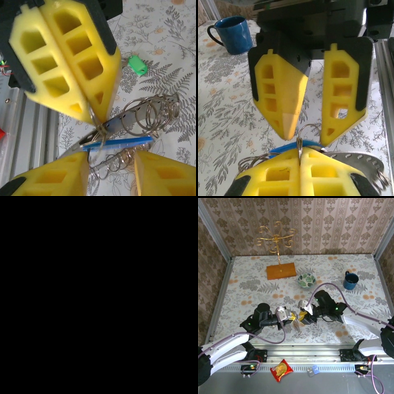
1. left or right to line up w/ the green key at (x=137, y=64)?
right
2. Tell me the along-axis distance from the gripper's tips to the green key at (x=137, y=64). In inches, please. No need to be exact.
8
